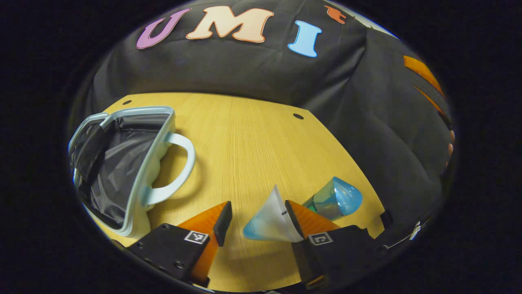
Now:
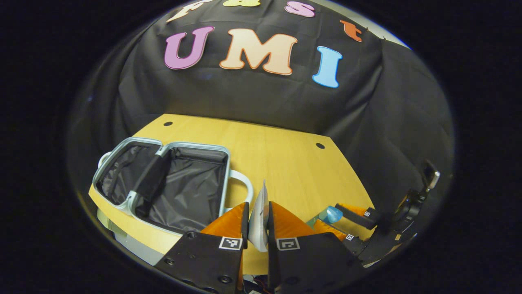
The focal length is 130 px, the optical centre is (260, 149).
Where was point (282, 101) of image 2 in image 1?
[252, 69]
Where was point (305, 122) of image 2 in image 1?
[279, 93]
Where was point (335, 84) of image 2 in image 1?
[313, 53]
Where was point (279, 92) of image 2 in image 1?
[249, 59]
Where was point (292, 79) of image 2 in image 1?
[265, 47]
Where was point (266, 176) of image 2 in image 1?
[225, 145]
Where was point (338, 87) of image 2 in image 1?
[316, 56]
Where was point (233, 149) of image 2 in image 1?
[187, 117]
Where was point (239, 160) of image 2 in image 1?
[194, 128]
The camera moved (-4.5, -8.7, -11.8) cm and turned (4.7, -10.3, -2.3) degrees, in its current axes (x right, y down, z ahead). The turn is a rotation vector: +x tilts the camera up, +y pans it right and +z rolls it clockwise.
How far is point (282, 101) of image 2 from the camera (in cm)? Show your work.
In image 1: (252, 69)
Lens distortion: too large to triangulate
Depth: about 63.6 cm
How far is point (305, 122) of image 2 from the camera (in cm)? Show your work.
In image 1: (279, 93)
Lens distortion: too large to triangulate
Depth: about 72.3 cm
